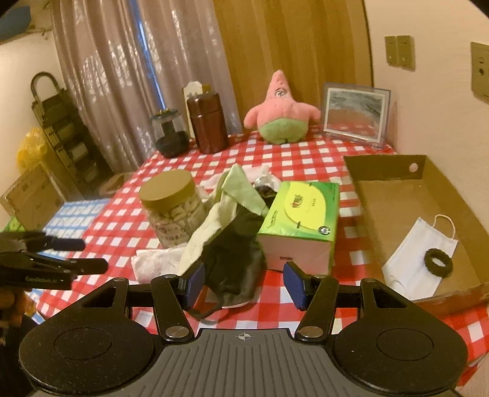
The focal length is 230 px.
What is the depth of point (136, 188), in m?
0.643
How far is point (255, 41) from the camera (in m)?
0.597
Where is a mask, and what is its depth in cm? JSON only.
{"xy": [406, 274], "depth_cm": 25.6}
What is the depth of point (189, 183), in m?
0.334
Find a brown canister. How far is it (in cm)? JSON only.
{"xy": [204, 106], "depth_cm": 64.6}
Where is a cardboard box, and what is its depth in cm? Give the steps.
Pixel: (298, 231)
Opposite edges: (263, 222), (336, 230)
Size in the image = √((336 − 263)² + (230 − 222)²) = 73 px
Physical size ≈ 9.4 cm
Depth = focal length × physical size ÷ size in the image = 230 × 9.4 ÷ 73 = 29.6 cm
